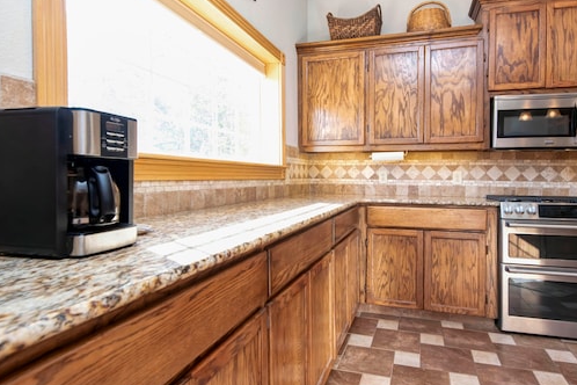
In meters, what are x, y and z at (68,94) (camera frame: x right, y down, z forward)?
(-0.75, -0.34, 1.23)

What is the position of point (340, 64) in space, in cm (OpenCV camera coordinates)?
(46, -112, 288)

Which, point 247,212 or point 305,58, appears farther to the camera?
point 305,58

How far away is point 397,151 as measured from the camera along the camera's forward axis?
2824 millimetres

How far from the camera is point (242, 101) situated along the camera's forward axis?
240 centimetres

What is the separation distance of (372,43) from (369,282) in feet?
6.49

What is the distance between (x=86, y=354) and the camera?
1.60 ft

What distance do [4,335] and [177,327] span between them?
1.03ft

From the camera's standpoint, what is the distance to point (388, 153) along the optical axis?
286 centimetres

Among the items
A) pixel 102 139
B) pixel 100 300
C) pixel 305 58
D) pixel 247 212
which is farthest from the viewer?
pixel 305 58

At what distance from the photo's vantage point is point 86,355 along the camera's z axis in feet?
1.60

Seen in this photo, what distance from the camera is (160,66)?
1633 mm

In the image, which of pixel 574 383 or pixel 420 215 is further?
pixel 420 215

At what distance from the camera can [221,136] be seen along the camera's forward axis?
214 cm

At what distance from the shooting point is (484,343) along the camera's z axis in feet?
6.95

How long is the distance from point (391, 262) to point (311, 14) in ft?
8.10

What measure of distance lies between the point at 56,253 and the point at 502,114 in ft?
9.06

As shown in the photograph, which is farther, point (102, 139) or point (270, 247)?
point (270, 247)

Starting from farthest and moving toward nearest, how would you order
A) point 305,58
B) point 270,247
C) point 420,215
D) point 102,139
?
point 305,58 > point 420,215 > point 270,247 > point 102,139

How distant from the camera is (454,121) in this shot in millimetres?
2576

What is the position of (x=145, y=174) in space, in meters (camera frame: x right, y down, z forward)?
(-0.56, -0.07, 1.40)

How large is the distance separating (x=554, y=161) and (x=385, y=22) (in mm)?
1917

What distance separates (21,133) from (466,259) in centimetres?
254
